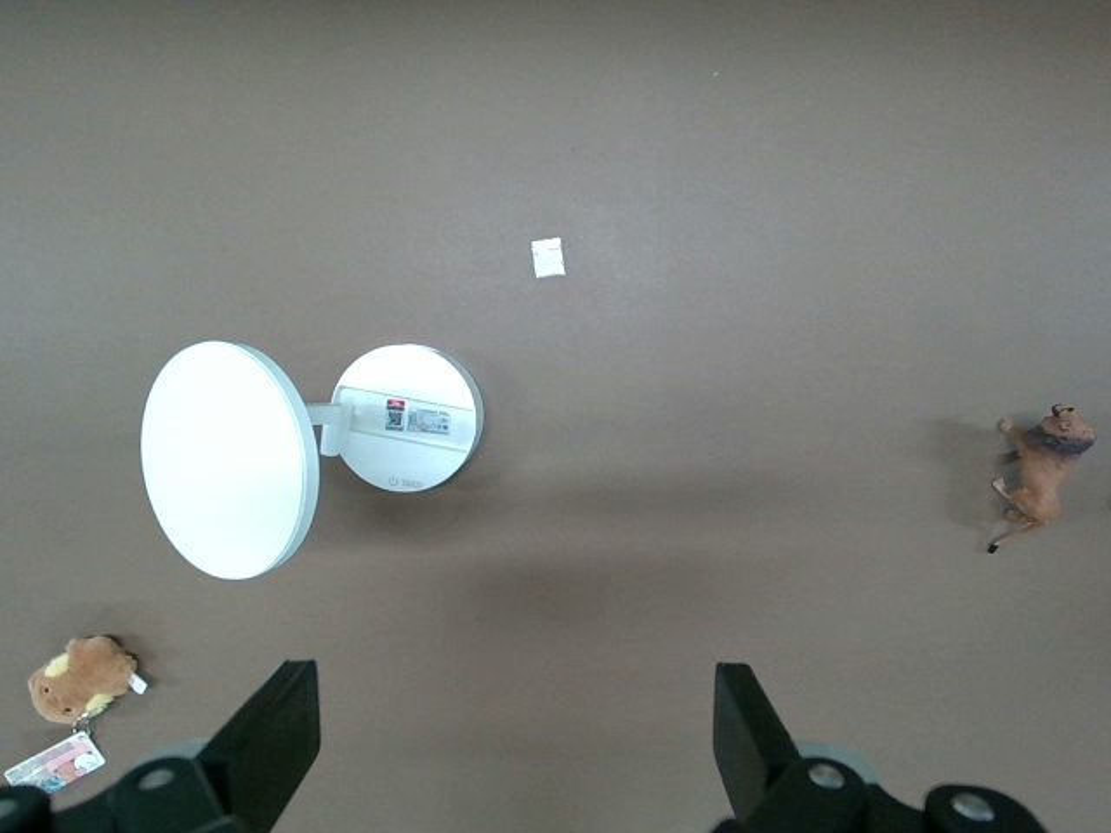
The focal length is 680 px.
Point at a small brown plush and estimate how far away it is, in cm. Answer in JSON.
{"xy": [80, 677], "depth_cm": 56.2}
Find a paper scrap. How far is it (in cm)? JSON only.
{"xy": [545, 257], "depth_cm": 54.3}
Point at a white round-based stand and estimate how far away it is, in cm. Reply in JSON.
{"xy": [403, 419], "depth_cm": 53.5}
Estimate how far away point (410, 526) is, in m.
0.570
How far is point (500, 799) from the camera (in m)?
0.596
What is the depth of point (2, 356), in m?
0.565
